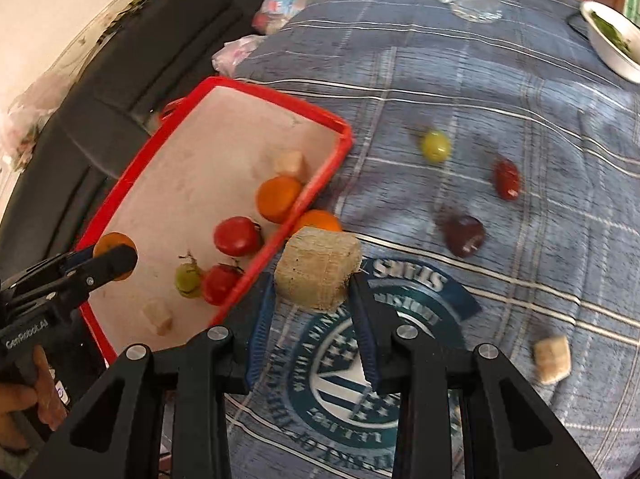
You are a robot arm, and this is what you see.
The tray @ x=198, y=174 would end up on which side, left or right, if the picture were turned through 180°? Answer: right
One statement says the tray @ x=198, y=174 is right of the image centre; another says it is left. Which should be rejected, the first or the second? Answer: the first
Cutting a taut straight cable from the camera to each object, which object, the tan cut chunk @ x=318, y=260 or the tomato @ x=238, y=237, gets the shorter cable? Answer: the tan cut chunk
